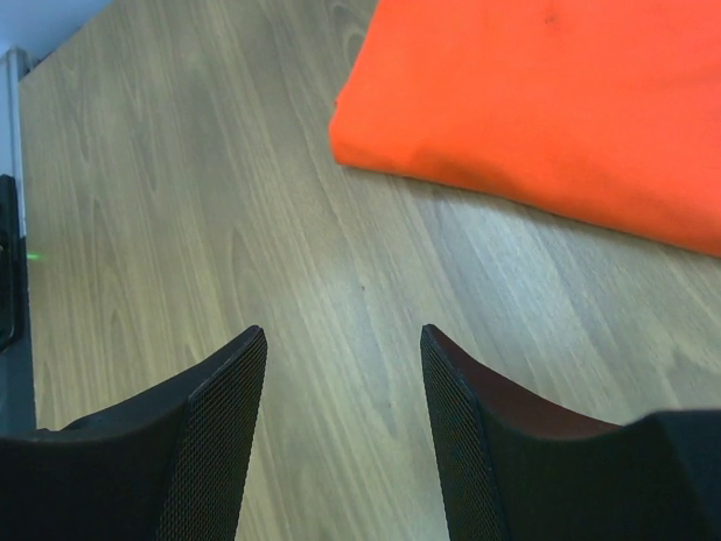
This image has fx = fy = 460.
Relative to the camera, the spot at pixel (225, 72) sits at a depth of 40.0cm.
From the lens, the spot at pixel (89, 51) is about 50.0cm away.
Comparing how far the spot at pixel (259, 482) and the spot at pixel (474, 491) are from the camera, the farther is the spot at pixel (259, 482).
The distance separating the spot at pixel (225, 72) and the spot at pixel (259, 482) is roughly 33.0cm.
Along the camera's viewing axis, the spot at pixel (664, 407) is 21.7cm out.
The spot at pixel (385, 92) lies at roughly 28.8cm from the camera.
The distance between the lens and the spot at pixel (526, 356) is 24.7cm.
